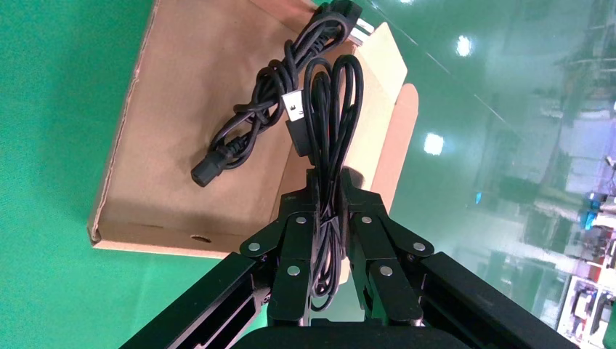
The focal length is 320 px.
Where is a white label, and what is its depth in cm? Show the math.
Position in the image: (298, 108)
Opposite edges: (291, 91), (299, 119)
Span in the image = √((299 − 291)² + (119 − 91)²) = 29 px
Real span ≈ 1.2 cm
Depth = focal length × real span ÷ span in the image = 320 × 1.2 ÷ 29 = 13.2 cm
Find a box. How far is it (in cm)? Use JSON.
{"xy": [214, 39], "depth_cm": 29.6}
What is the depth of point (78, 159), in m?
0.245
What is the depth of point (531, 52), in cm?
79.0
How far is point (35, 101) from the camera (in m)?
0.224
